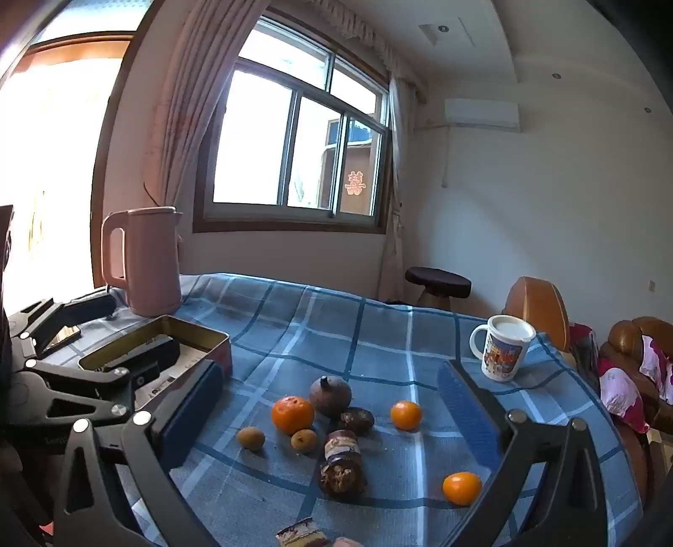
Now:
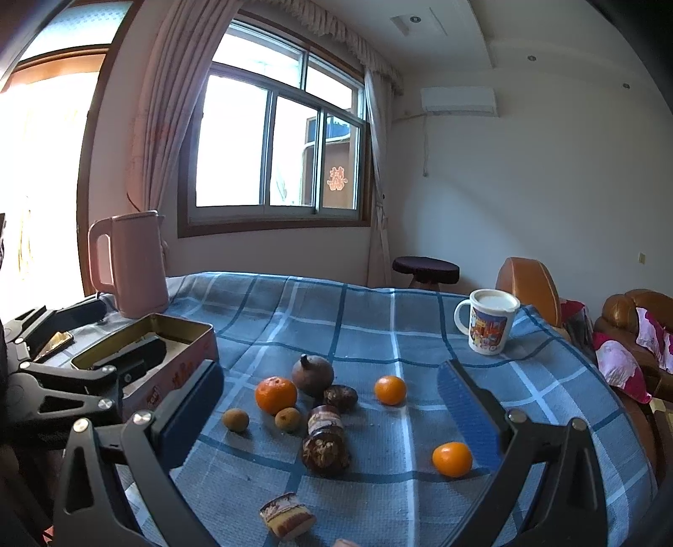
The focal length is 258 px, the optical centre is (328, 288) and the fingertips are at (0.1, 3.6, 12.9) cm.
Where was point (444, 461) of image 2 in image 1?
[454, 490]
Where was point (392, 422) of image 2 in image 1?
[406, 447]
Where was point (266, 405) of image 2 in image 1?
[283, 425]
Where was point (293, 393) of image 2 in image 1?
[310, 414]
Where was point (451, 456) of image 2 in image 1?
[462, 485]
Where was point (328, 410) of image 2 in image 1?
[347, 435]
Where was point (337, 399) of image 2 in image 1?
[354, 422]
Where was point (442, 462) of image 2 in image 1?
[452, 491]
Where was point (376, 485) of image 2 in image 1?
[388, 510]
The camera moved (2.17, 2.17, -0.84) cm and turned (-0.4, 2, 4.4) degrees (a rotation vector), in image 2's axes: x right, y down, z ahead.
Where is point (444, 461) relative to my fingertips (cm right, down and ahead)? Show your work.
In image 1: (454, 490)
Lens distortion: too large to triangulate
Estimated depth ≈ 17.4 cm
Right of the camera ≈ 10.3 cm
Down from the camera ≈ 15.4 cm
Offset = (right, down, depth) - fingertips = (10.3, 15.4, 17.4) - (0.1, 3.6, 12.9) = (10.2, 11.8, 4.5) cm
Between the fingers? no
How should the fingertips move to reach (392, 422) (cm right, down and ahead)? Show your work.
In image 1: (406, 447)
Lens distortion: too large to triangulate
Estimated depth ≈ 25.4 cm
Right of the camera ≈ 7.1 cm
Down from the camera ≈ 15.0 cm
Offset = (right, down, depth) - fingertips = (7.1, 15.0, 25.4) - (0.1, 3.6, 12.9) = (7.0, 11.4, 12.5) cm
Between the fingers? no
